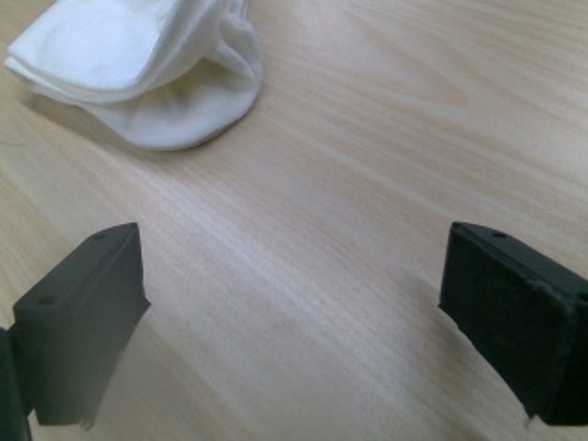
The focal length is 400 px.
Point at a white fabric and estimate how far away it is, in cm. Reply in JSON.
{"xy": [149, 61], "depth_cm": 12.7}
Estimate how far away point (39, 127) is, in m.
0.160
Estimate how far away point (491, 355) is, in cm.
7.6
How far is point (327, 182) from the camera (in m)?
0.134
